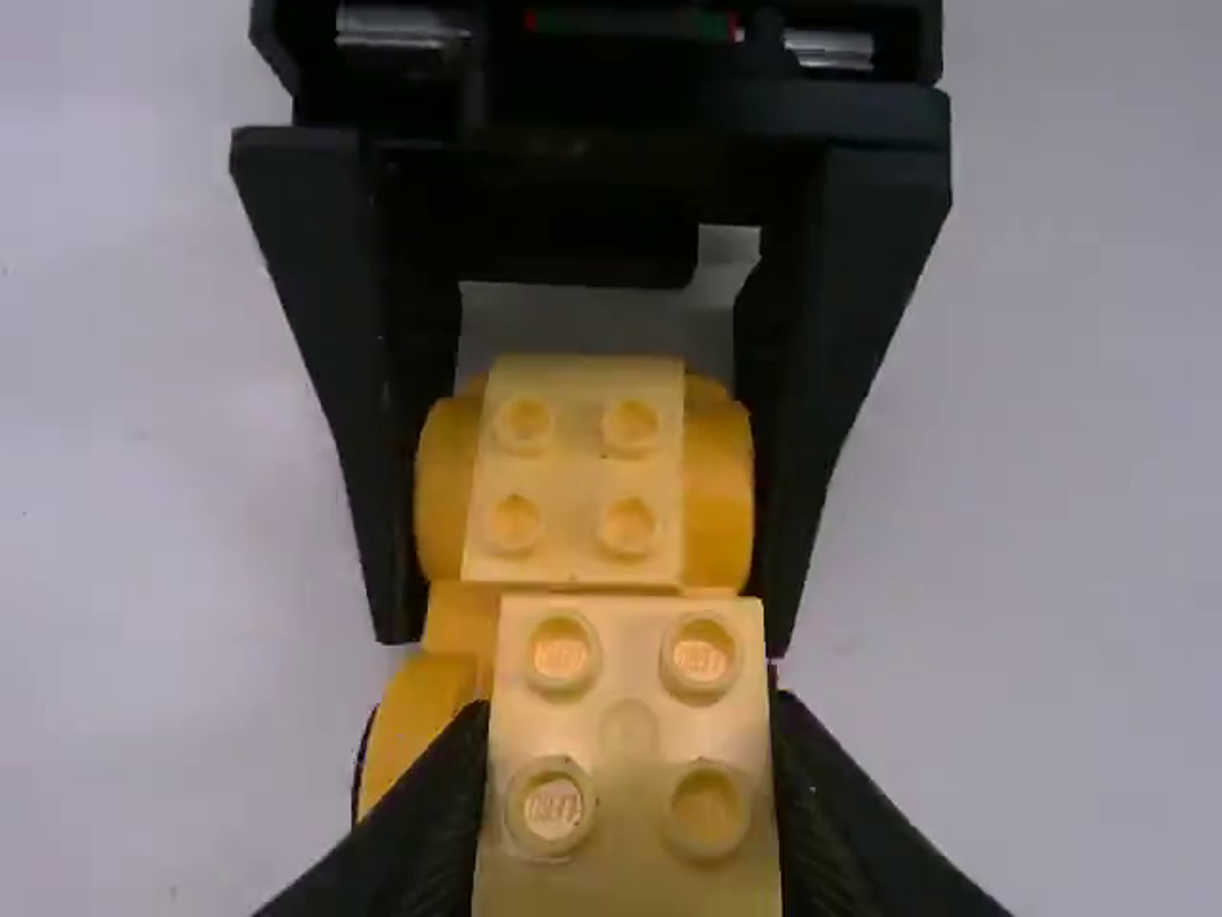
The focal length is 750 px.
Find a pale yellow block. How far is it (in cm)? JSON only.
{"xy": [579, 459], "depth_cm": 11.1}
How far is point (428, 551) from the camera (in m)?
0.12
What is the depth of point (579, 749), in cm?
8.4
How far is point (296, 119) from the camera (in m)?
0.11
